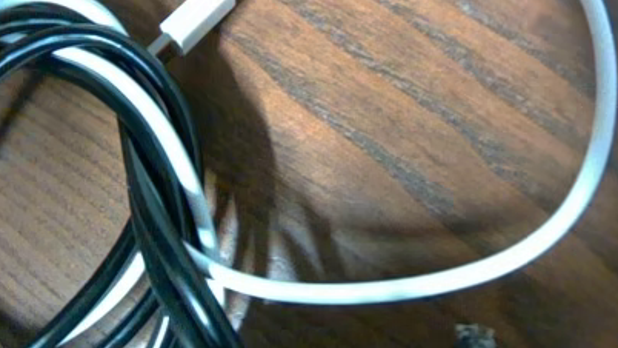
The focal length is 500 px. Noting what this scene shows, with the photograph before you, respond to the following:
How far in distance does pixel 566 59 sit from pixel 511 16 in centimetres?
1.4

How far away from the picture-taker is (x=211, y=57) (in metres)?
0.114

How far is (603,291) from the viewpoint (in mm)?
90

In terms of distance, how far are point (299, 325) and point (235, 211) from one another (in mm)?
28

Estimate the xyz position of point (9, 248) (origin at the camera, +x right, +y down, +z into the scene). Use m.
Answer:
(-0.070, 0.018, 0.119)

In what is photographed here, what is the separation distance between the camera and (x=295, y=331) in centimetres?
10.1

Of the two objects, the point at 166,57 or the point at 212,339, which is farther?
the point at 166,57

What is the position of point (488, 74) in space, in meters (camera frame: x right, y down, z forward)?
(0.036, -0.020, 0.101)

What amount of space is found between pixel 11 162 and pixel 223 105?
0.055 meters

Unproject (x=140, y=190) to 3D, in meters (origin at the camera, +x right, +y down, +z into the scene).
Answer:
(-0.031, 0.003, 0.094)

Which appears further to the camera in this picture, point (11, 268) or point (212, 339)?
point (11, 268)

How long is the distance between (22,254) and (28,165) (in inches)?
0.83

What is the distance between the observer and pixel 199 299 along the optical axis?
0.267 feet

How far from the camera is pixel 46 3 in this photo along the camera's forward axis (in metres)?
0.112

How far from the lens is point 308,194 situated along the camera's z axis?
10.5 cm

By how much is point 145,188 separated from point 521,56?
0.078 metres

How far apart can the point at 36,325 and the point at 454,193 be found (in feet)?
0.322

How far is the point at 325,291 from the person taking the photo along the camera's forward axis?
0.099 metres

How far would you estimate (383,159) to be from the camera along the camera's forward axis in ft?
0.337

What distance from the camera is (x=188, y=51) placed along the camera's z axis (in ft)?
0.379
